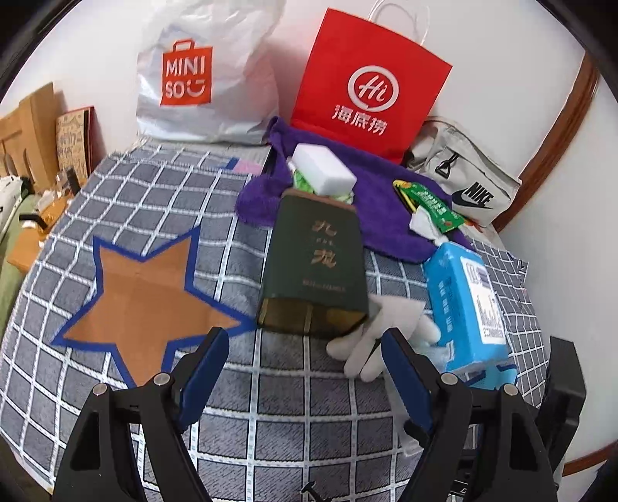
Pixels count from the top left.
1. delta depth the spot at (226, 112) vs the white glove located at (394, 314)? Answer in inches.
3.2 in
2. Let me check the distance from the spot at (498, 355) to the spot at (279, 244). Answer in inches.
10.4 in
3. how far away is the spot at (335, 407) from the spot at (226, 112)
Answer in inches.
15.1 in
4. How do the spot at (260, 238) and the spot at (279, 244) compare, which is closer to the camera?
The spot at (279, 244)
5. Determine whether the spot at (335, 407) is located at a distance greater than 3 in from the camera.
Yes
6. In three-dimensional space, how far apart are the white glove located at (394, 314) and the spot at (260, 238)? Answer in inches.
6.2 in
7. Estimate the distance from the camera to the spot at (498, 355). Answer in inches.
7.4 in
